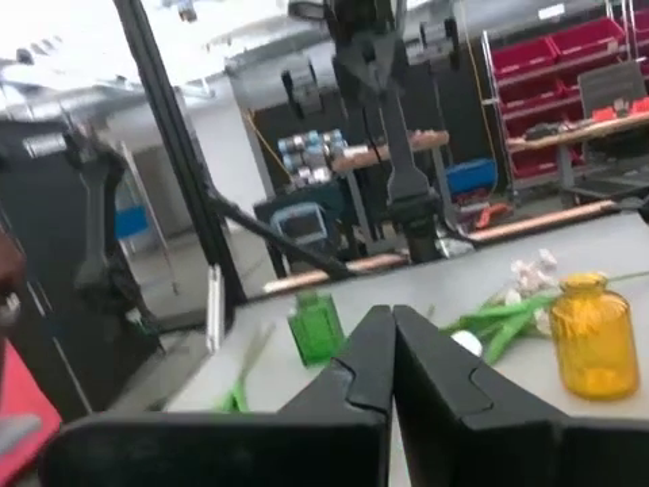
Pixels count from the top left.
> At what distance from the camera does point (218,272) appear? Give it in centimeters. Roughly is fine. Spell it out.
eighty centimetres
> At what distance from the camera does point (480,41) appear? Give it in centimeters. Roughly is fine. Spell it out.
four hundred four centimetres
> At what distance from the camera does point (277,195) appear? Give it in centimeters. Roughly is fine. Spell it out.
two hundred ninety-seven centimetres
> At what distance from the camera does point (517,72) appear? Give it in centimeters. Roughly is fine. Spell it out.
four hundred centimetres
> At what distance from the camera does point (471,117) appear? Give it in centimeters. Roughly is fine. Spell it out.
four hundred six centimetres
> At what distance from the camera does point (503,95) appear? Give it in centimeters. Roughly is fine. Spell it out.
four hundred seven centimetres
> the camera and point (379,310) more than 15 centimetres apart?
nope
> Estimate how far point (503,95) lies from point (379,310) in the physical scene. Give it in centimeters. Roughly is fine. Spell it out.
four hundred fifty-five centimetres
